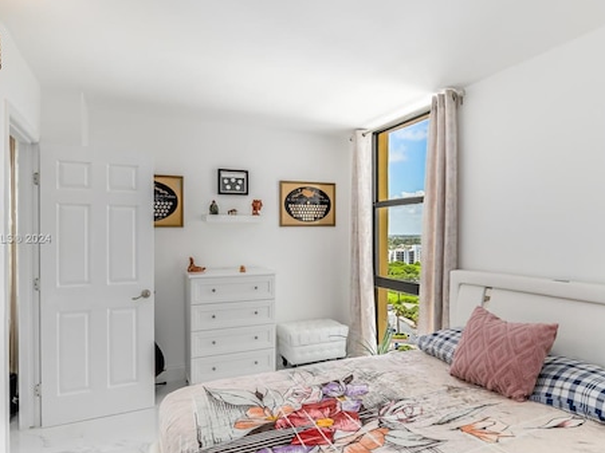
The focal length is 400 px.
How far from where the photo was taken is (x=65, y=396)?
112 inches

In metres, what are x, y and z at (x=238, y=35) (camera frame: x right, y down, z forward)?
(-0.35, -1.04, 2.21)

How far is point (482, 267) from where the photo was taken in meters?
2.74

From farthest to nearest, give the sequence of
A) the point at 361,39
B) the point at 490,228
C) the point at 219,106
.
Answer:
the point at 219,106
the point at 490,228
the point at 361,39

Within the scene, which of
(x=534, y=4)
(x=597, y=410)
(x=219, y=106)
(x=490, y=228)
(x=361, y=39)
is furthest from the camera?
(x=219, y=106)

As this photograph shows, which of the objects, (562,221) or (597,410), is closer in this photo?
(597,410)

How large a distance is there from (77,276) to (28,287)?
12.5 inches

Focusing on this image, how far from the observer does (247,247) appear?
4.00 m

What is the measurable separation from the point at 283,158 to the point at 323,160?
0.48m

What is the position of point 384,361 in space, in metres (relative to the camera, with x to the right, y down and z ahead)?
(0.48, 0.80, 2.31)

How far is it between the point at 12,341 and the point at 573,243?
397cm

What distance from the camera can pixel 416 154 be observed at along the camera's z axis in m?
3.61

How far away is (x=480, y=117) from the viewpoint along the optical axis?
281 centimetres

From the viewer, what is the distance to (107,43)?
90.8 inches

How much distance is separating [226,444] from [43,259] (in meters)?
2.22

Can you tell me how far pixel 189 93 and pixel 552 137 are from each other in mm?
2510

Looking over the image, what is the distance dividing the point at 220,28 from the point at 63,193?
5.59ft

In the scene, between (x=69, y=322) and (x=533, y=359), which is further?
(x=69, y=322)

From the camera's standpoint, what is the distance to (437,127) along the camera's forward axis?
118 inches

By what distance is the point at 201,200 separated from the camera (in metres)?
3.82

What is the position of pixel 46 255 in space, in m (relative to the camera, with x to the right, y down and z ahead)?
(-1.83, 0.21, 2.85)

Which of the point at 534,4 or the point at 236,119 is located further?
the point at 236,119

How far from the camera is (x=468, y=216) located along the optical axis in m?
2.87
